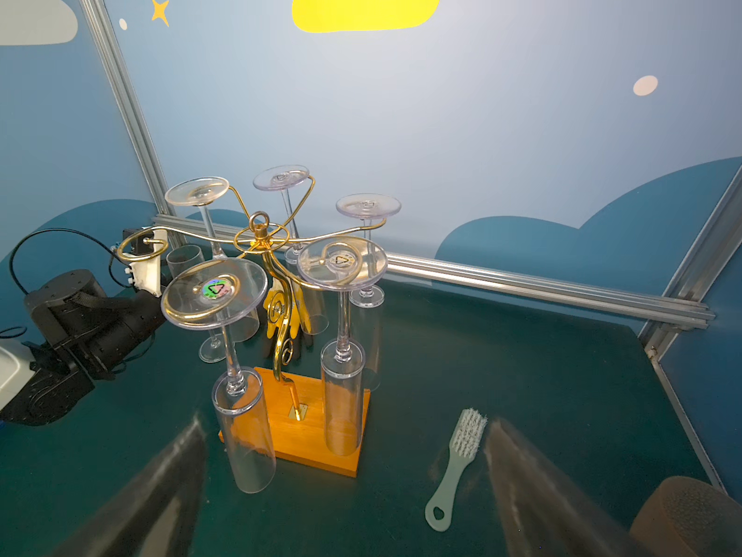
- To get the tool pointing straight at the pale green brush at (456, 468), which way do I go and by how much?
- Right by 16.5 centimetres, then down by 35.1 centimetres
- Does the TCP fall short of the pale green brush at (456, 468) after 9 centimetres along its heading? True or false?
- True
